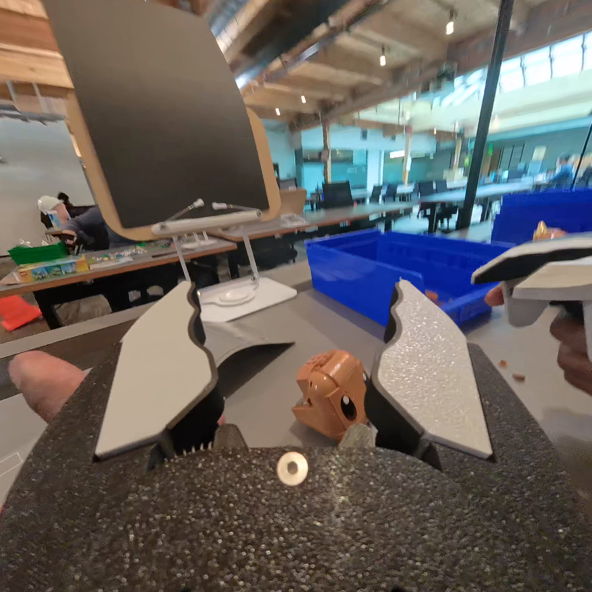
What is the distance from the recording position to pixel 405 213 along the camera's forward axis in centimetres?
321.7

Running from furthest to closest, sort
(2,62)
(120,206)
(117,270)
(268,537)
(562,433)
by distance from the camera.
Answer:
1. (2,62)
2. (117,270)
3. (120,206)
4. (562,433)
5. (268,537)

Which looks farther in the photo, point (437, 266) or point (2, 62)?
point (2, 62)

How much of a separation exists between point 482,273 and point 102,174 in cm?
51.5

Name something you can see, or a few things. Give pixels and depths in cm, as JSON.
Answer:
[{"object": "grey counter", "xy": [261, 425], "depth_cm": 24.0}]

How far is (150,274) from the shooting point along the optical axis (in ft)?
5.31

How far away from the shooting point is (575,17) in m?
3.55

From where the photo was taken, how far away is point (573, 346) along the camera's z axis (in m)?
0.18

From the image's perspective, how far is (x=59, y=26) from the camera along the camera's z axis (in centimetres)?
38.1

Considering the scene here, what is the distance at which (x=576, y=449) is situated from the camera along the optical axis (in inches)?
7.88

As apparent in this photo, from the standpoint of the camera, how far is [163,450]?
0.06 metres

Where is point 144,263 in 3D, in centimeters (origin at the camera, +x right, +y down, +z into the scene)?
(-87.5, -18.9, 144.9)

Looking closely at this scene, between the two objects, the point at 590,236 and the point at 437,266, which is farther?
the point at 437,266

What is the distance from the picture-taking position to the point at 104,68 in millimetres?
403

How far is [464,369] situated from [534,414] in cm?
24.5

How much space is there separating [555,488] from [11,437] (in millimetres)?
398

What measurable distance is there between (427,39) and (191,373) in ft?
21.31

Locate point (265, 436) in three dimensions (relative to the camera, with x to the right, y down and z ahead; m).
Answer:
(-0.028, 0.128, 0.229)
